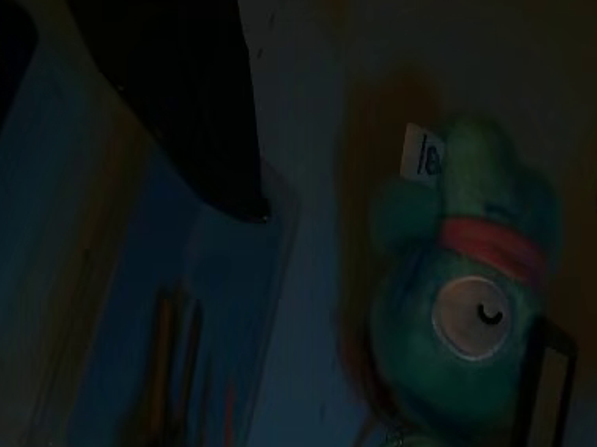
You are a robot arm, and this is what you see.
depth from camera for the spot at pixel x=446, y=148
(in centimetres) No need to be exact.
Approx. 18 cm
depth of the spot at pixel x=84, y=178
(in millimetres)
Approx. 149 mm
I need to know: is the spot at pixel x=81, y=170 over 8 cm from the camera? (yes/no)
Yes
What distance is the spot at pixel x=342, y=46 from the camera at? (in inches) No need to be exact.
Approx. 8 in
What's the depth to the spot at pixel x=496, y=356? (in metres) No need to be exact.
Approx. 0.17 m
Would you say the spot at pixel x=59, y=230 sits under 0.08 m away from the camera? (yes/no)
No
